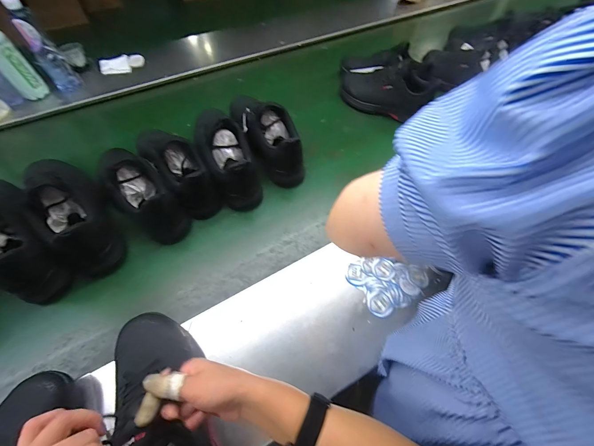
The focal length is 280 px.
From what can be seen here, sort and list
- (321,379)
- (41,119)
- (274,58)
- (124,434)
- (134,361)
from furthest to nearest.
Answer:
(274,58) → (41,119) → (321,379) → (134,361) → (124,434)

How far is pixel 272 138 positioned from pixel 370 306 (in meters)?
0.449

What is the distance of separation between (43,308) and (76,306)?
2.09 inches

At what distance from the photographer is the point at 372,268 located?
56.1 cm

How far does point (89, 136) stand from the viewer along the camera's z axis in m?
0.897

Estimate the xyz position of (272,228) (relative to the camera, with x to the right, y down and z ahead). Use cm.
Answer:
(-5.7, 1.4, 64.2)

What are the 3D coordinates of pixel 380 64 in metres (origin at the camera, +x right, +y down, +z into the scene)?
(0.251, -0.477, 0.829)

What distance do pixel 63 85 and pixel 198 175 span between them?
64.0cm

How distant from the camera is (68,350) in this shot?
0.493m

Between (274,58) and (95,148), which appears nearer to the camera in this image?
(95,148)

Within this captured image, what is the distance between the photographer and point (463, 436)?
0.283m

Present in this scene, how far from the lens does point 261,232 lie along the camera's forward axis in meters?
0.638

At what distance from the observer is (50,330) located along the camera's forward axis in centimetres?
54.0

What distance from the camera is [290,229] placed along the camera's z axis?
0.639 meters

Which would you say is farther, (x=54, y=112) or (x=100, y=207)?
(x=54, y=112)

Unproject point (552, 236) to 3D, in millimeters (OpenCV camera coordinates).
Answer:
(113, 6, 122)

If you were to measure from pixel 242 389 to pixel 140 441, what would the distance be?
0.133m

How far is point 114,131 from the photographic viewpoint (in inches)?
35.86

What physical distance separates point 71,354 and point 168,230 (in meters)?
0.271

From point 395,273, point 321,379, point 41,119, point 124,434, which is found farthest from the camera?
point 41,119

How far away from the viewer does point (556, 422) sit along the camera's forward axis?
6.76 inches

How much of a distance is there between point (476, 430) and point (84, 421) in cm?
38.4
